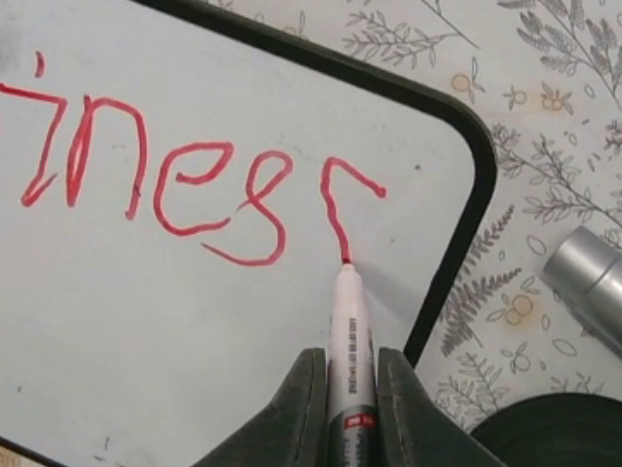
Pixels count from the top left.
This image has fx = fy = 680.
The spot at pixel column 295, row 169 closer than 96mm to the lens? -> no
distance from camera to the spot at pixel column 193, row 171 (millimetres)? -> approximately 203mm
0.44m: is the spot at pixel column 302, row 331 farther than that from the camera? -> no
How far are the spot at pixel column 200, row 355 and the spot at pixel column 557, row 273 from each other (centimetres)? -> approximately 14.3cm
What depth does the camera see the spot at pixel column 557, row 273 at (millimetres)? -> approximately 265mm
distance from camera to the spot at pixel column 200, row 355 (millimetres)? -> approximately 234mm
